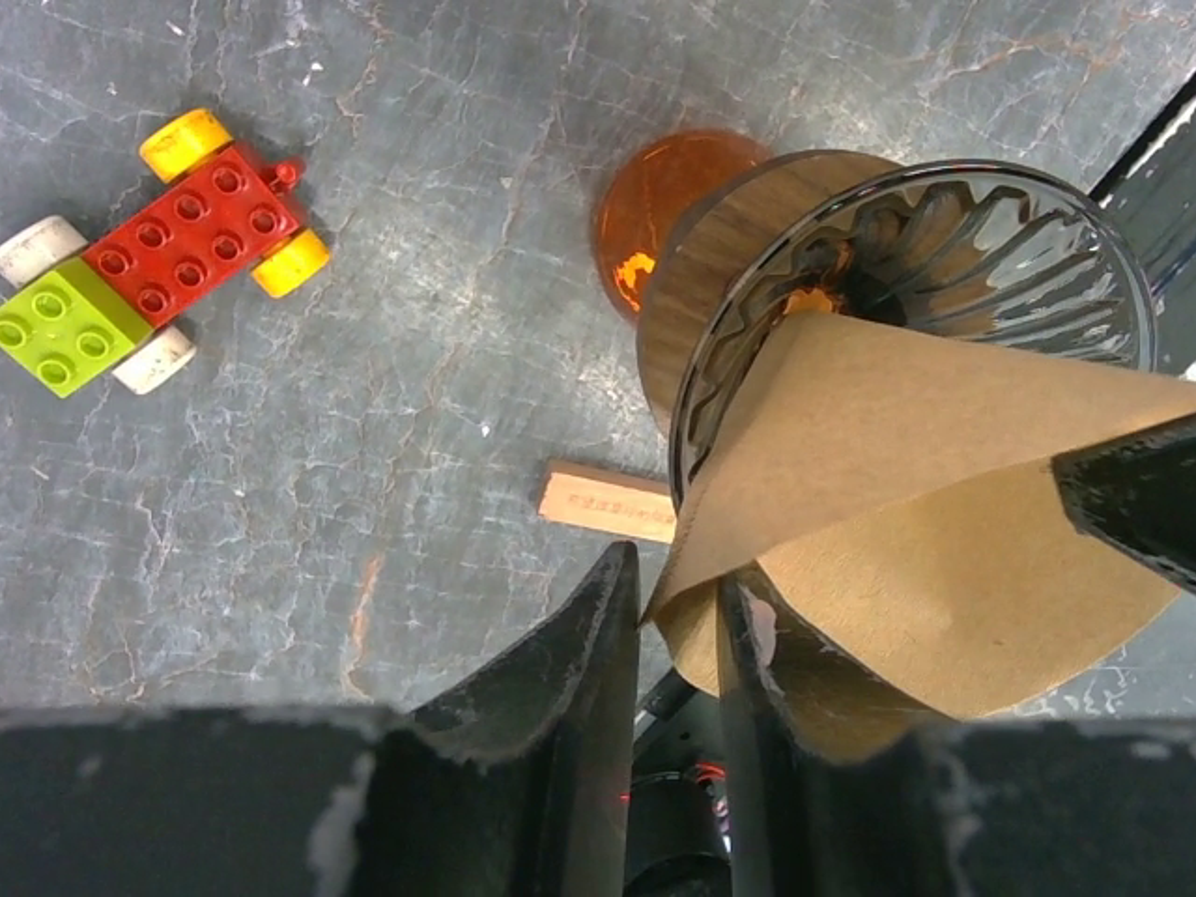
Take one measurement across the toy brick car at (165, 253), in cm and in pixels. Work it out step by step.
True size ≈ 11.0 cm
Endpoints: (17, 362), (295, 159)
Size in the image = √((295 - 17)² + (362 - 159)²) = 344 px
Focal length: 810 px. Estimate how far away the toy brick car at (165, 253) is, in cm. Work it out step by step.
Distance from the camera = focal length · true size / size in the image = 810 · 11.0 / 344 = 25.9 cm
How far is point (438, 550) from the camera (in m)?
0.378
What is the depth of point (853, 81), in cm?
32.7
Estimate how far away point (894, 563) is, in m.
0.180
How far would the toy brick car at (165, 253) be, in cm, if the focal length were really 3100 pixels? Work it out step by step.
Distance from the camera = focal length · true size / size in the image = 3100 · 11.0 / 344 = 99.1 cm
